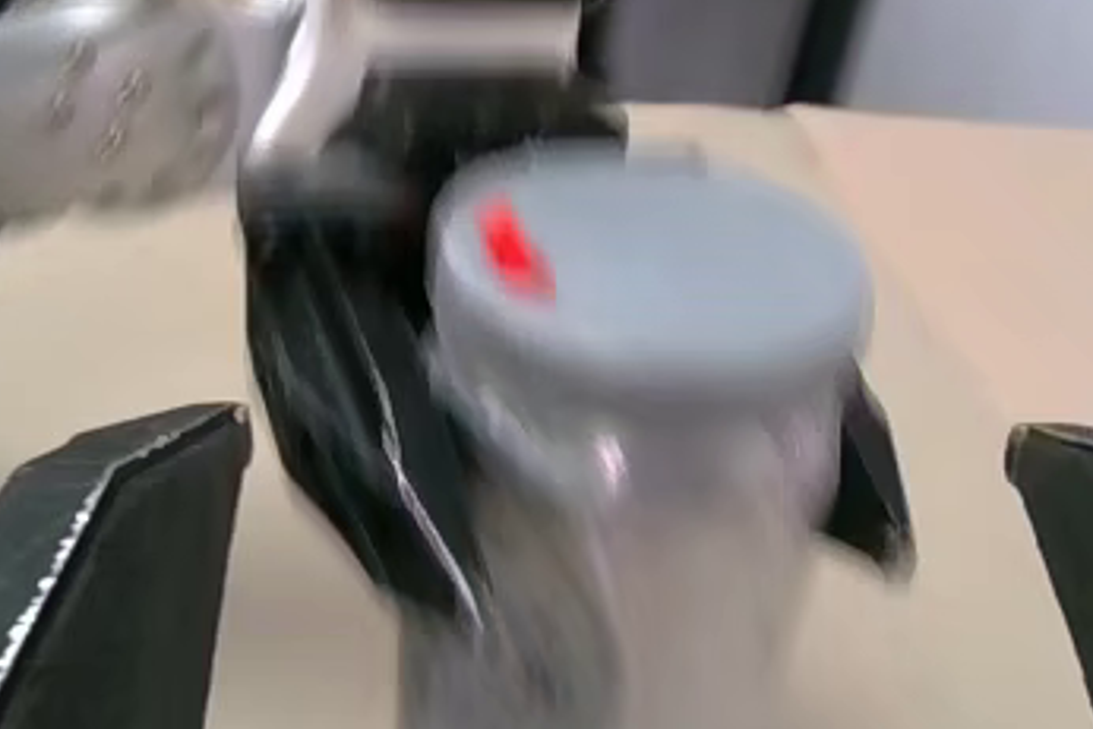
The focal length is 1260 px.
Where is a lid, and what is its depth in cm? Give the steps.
Position in the image: (601, 269)
Endpoints: (434, 261), (869, 289)
Size in pixels = sqrt((869 - 434)**2 + (289 - 261)**2) = 436 px
Actual size ~ 5.1 cm
Distance from the camera = focal length * actual size / size in pixels = 1260 * 5.1 / 436 = 14.7 cm
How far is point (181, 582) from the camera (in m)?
0.083
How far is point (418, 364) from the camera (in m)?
0.153
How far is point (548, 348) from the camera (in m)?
0.128
